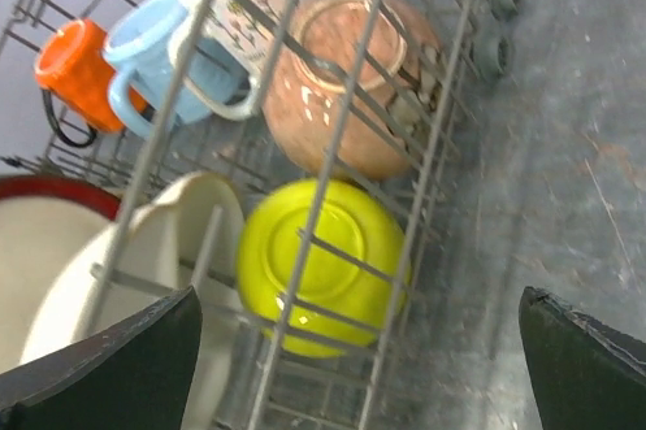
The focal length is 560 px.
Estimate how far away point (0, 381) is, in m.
0.085
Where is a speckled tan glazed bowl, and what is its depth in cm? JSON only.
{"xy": [328, 26], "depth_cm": 33.3}
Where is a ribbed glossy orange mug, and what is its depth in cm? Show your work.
Position in the image: (74, 73)
Endpoints: (64, 25), (86, 120)
Size in the image = √((86 - 64)² + (120 - 25)²) = 98 px
True size ≈ 9.8 cm
Distance from the camera = focal length × true size / size in the image = 560 × 9.8 / 98 = 56.0 cm
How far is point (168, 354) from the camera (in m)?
0.123
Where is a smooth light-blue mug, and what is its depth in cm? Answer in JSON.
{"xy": [135, 46], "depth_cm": 45.7}
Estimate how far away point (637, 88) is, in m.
0.355
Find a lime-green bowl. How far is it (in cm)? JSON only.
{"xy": [358, 229], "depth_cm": 31.2}
